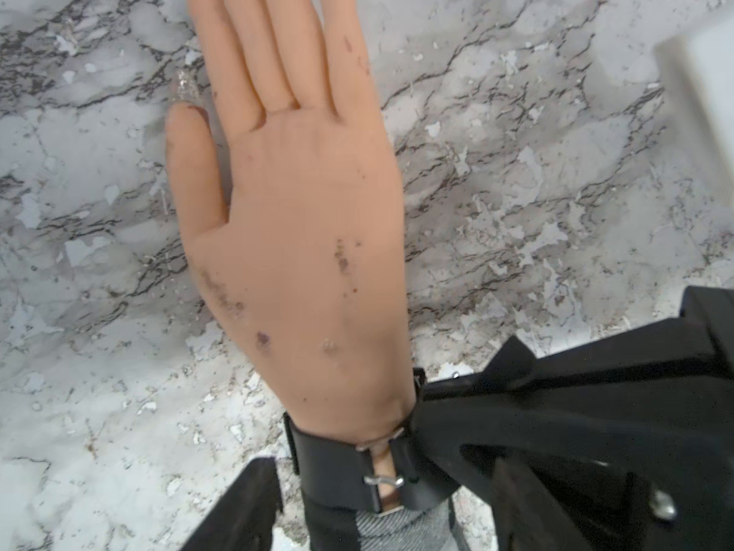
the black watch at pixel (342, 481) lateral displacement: 1.2 cm left
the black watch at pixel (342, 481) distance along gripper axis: 2.1 cm
